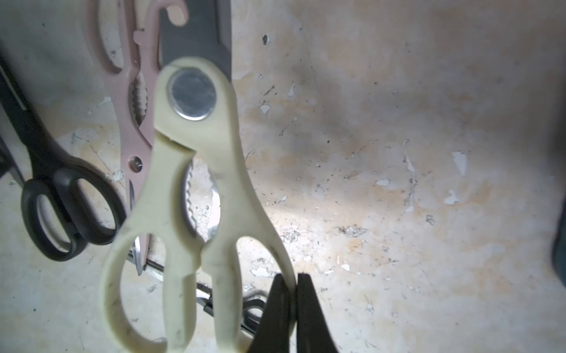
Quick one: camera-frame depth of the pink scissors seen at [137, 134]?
0.158 m
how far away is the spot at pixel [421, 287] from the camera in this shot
0.174 m
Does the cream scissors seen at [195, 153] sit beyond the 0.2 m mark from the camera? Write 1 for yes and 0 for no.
0
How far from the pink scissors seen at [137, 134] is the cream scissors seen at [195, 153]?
0.120 m
